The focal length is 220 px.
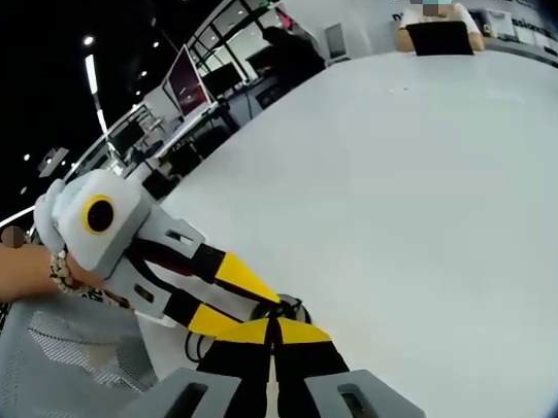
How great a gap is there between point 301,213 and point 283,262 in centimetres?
5.9

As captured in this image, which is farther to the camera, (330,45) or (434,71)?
(330,45)

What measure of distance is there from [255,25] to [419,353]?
4.160m

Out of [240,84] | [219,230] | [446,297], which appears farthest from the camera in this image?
[240,84]

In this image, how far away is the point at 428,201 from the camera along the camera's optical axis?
157 mm

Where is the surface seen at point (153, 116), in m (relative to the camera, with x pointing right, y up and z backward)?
(-3.170, 2.356, -4.505)

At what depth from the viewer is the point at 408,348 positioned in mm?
92

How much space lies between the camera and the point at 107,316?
211 mm

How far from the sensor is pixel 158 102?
4499mm

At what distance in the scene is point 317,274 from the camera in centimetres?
16.6

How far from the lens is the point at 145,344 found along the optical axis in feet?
0.613

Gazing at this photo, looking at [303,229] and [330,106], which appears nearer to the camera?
[303,229]

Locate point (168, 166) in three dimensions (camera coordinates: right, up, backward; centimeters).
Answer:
(-204.6, 80.1, -363.4)

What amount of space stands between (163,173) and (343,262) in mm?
4041

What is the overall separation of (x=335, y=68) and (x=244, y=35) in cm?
334.3

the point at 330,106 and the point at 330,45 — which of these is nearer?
the point at 330,106

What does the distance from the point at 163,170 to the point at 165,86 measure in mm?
2809

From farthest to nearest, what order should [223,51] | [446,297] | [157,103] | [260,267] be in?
1. [157,103]
2. [223,51]
3. [260,267]
4. [446,297]

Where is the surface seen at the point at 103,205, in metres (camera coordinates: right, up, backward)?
(-0.116, 0.003, -0.110)

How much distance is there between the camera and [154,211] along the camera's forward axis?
164mm

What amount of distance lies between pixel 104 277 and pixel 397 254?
8.69 inches

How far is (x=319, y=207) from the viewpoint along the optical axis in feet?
0.724

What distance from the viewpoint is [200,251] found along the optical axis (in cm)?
14.8
